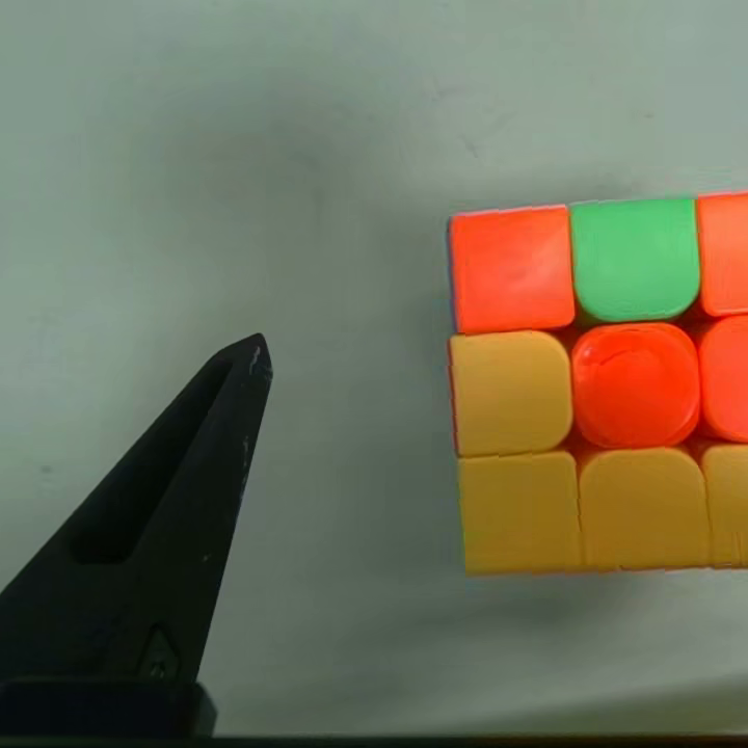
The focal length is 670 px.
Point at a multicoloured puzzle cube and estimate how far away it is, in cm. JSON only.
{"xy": [643, 370], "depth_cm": 9.7}
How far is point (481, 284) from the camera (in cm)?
10.0
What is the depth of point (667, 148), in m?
0.152
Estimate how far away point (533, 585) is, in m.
0.156
